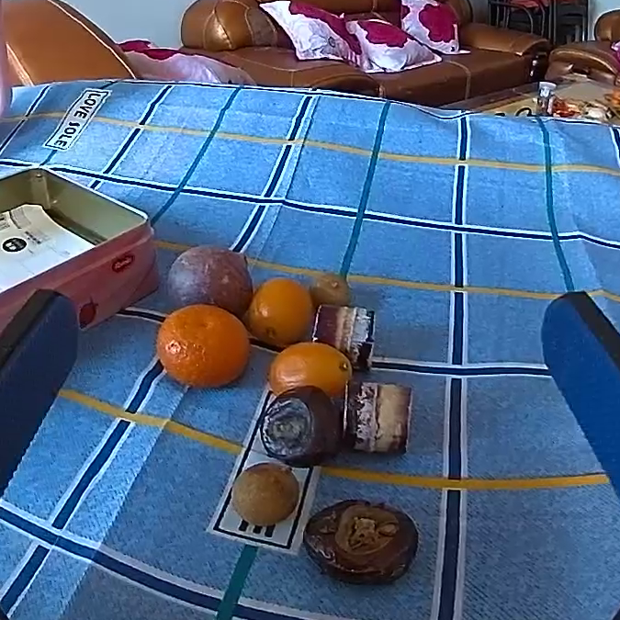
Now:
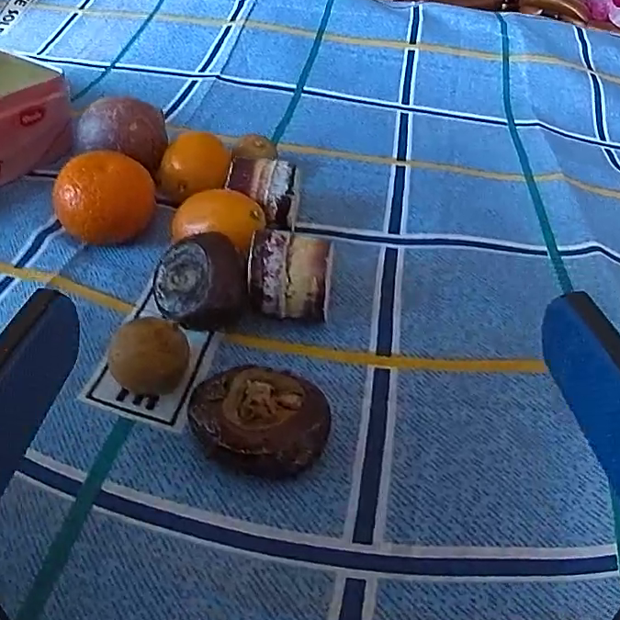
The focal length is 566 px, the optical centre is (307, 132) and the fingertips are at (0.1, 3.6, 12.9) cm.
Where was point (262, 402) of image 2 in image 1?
[368, 534]
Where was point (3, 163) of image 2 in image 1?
[98, 306]
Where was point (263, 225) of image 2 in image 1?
[350, 374]
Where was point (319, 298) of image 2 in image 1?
[402, 439]
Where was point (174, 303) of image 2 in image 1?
[280, 447]
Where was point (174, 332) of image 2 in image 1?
[288, 476]
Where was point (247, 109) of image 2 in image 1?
[314, 237]
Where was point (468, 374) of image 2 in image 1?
[523, 491]
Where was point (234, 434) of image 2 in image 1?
[346, 558]
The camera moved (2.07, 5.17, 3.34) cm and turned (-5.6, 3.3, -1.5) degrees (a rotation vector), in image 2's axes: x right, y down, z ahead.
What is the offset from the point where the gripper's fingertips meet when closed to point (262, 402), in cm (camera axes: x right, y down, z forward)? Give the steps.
In image 1: (368, 534)
Lens distortion: too large to triangulate
Estimated depth ≈ 14.3 cm
Right of the camera ≈ -1.3 cm
Down from the camera ≈ 7.5 cm
From the fingertips = (right, down, depth) − fingertips = (-1.3, 7.5, 14.3) − (0.1, 3.6, 12.9) = (-1.4, 3.9, 1.4) cm
Between the fingers? no
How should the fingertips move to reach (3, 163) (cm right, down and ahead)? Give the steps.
In image 1: (98, 306)
Lens distortion: too large to triangulate
Estimated depth ≈ 27.4 cm
Right of the camera ≈ -16.5 cm
Down from the camera ≈ 1.7 cm
From the fingertips = (right, down, depth) − fingertips = (-16.5, 1.7, 27.4) − (0.1, 3.6, 12.9) = (-16.6, -1.9, 14.5) cm
Between the fingers? no
